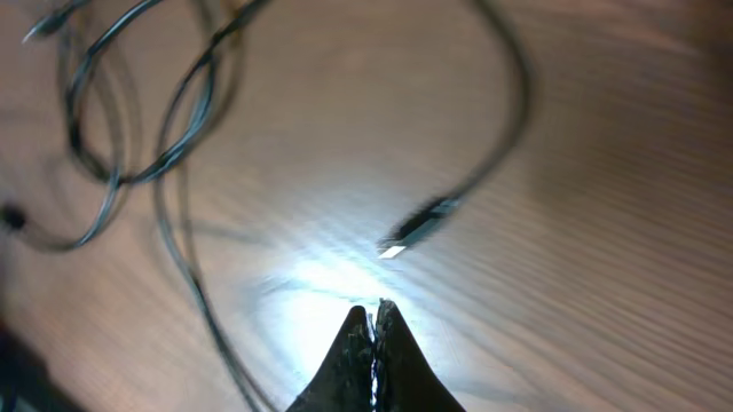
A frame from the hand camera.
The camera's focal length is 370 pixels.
the point at x=534, y=148 camera range = 193 mm
sensor-to-point at x=186, y=111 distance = 256 mm
the point at x=28, y=72 camera distance = 300 mm
estimated depth of the point at x=588, y=166 = 186 mm
the point at x=556, y=380 distance to camera = 194 mm
the point at x=686, y=327 depth value = 176 mm
